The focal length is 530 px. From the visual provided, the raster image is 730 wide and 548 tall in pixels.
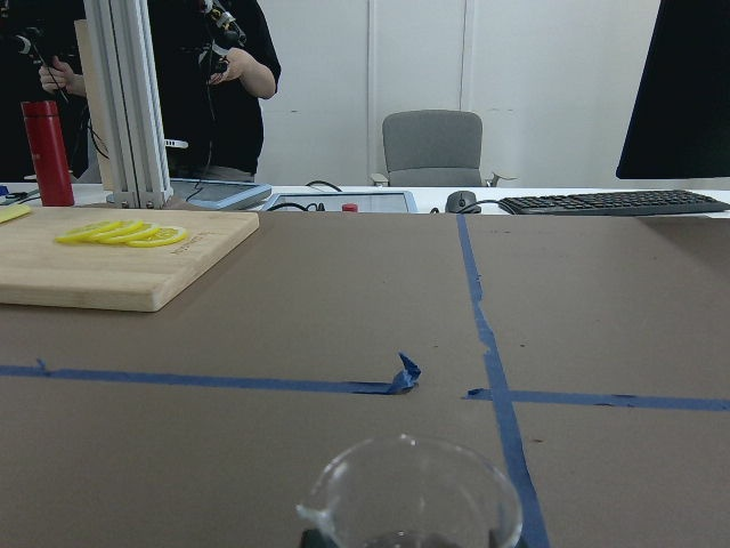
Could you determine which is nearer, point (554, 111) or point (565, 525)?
point (565, 525)

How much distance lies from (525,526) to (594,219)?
503mm

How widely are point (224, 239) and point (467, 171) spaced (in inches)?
75.70

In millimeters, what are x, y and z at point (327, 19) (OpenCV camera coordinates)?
(-171, -1123, 2348)

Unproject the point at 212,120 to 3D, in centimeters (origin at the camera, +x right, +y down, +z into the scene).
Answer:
(-45.9, -45.4, 157.7)

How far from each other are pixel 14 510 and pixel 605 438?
26.0 centimetres

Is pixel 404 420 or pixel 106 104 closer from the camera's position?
pixel 404 420

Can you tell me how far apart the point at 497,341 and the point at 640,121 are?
46.6 cm

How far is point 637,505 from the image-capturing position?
0.213 m

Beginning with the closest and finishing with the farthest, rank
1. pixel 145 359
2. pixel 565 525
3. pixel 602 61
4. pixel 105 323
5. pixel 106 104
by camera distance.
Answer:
pixel 565 525 < pixel 145 359 < pixel 105 323 < pixel 106 104 < pixel 602 61

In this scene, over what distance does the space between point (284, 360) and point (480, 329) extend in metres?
0.135

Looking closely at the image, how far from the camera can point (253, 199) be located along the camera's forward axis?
3.713ft

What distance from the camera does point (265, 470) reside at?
23.3cm

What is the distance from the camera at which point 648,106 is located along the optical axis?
0.647m

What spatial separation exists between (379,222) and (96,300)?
33.0 centimetres

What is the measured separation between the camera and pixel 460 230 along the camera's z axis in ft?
1.949

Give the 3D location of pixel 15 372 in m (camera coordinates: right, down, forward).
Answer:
(-0.209, 0.060, 0.312)

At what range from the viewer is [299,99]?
8.125 feet

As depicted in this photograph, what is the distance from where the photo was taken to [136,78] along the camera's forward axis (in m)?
0.612

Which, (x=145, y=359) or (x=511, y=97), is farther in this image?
(x=511, y=97)

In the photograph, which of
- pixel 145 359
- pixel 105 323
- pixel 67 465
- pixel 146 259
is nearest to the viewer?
pixel 67 465

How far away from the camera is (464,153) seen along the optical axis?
2.313 meters

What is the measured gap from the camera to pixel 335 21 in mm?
2347
